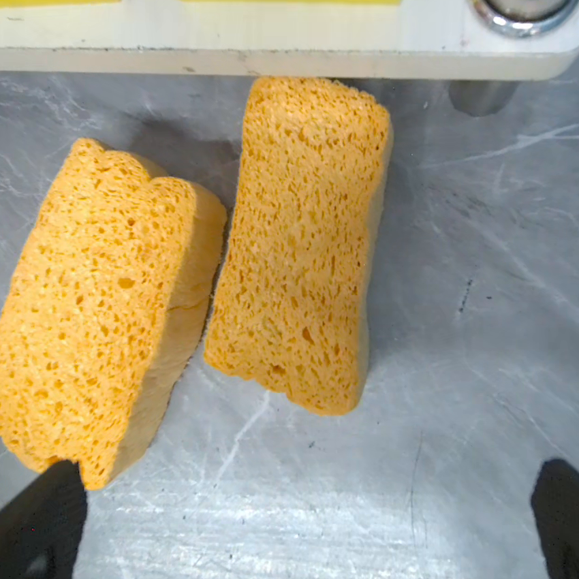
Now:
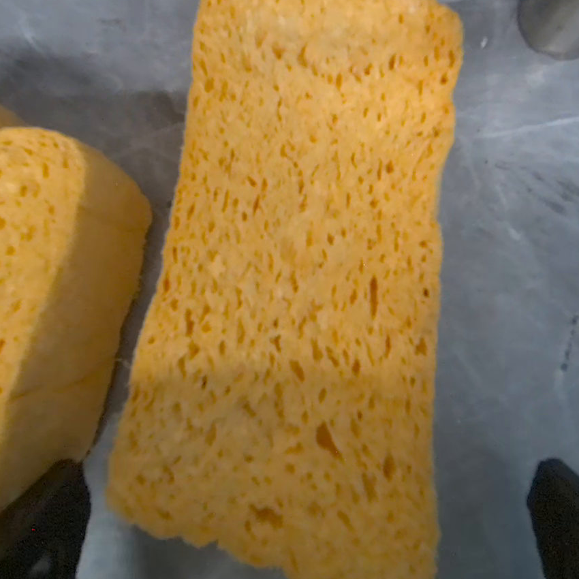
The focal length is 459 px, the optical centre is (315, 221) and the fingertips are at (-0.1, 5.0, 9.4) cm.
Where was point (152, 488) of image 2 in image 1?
[224, 354]
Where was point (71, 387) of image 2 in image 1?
[187, 308]
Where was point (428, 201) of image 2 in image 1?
[363, 216]
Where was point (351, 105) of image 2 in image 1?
[326, 162]
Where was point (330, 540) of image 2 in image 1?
[307, 381]
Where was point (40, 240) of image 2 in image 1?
[176, 234]
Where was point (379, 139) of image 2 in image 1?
[340, 181]
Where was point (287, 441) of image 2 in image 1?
[288, 336]
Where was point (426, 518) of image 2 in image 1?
[354, 373]
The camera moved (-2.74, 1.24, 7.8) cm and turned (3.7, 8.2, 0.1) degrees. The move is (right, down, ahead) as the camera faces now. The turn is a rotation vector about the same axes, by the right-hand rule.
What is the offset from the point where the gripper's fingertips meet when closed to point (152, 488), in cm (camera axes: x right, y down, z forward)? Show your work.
Match in image 1: (224, 354)
Lens distortion: small
Corrected for the turn = (224, 354) rotated by (-3.7, -8.2, -0.1) degrees = (151, 393)
Disparity in y = 393 - 488 = -95 px
Pixels from centre = 393 - 221 = 172 px
Depth = (focal length * move down - pixels from centre * move ahead) / disparity = (459 * 1.24 - 172 * 7.8) / (-95) = (569.16 - 1341.6) / (-95) = -772.44 / (-95) = 8.1 cm
Right of the camera: about -2.9 cm
Down from the camera: about 4.4 cm
From the fingertips = (right, down, depth) - fingertips = (-2.9, 4.4, 8.1) - (-0.1, 5.0, 9.4) = (-2.8, -0.6, -1.3) cm
Between the fingers? maybe
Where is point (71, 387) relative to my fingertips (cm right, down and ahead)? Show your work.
Match in image 1: (187, 308)
Lens distortion: small
Corrected for the turn = (187, 308) rotated by (-3.7, -8.2, -0.1) degrees = (110, 345)
Disparity in y = 345 - 387 = -42 px
Pixels from centre = 345 - 221 = 124 px
Depth = (focal length * move down - pixels from centre * move ahead) / disparity = (459 * 1.24 - 124 * 7.8) / (-42) = (569.16 - 967.2) / (-42) = -398.04 / (-42) = 9.5 cm
Right of the camera: about -5.0 cm
Down from the camera: about 3.2 cm
From the fingertips = (right, down, depth) - fingertips = (-5.0, 3.2, 9.5) - (-0.1, 5.0, 9.4) = (-4.9, -1.8, 0.1) cm
Between the fingers? maybe
